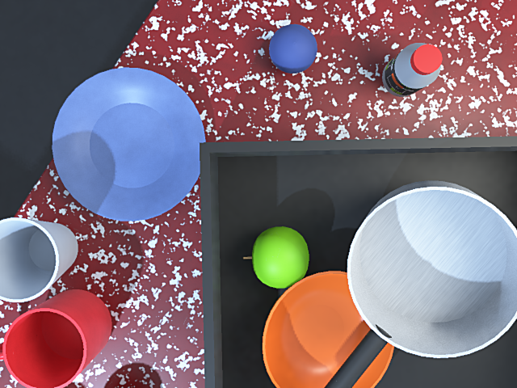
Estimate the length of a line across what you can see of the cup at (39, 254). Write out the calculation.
True size ≈ 8.1 cm
Edge pixels: (39, 221), (39, 295)
Size in pixels = 295 - 221 = 74 px
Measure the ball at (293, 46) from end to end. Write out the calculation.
True size ≈ 5.5 cm
Edge pixels: (293, 24), (293, 73)
Size in pixels = 73 - 24 = 49 px
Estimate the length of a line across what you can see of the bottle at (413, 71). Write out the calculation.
True size ≈ 4.7 cm
Edge pixels: (400, 51), (424, 87)
Size in pixels = sqrt((424 - 400)^2 + (87 - 51)^2) = 43 px
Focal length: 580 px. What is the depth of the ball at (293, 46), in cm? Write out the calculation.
Distance = focal length * true size / size in pixels = 580 * 5.5 / 49 = 65.1 cm
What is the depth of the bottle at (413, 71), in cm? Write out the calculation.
Distance = focal length * true size / size in pixels = 580 * 4.7 / 43 = 63.4 cm
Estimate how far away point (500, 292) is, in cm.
62.7
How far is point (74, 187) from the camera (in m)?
0.707
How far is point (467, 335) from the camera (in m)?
0.603
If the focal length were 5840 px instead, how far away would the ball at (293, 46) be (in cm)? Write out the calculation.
Distance = focal length * true size / size in pixels = 5840 * 5.5 / 49 = 655.5 cm
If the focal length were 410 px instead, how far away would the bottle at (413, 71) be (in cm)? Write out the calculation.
Distance = focal length * true size / size in pixels = 410 * 4.7 / 43 = 44.8 cm
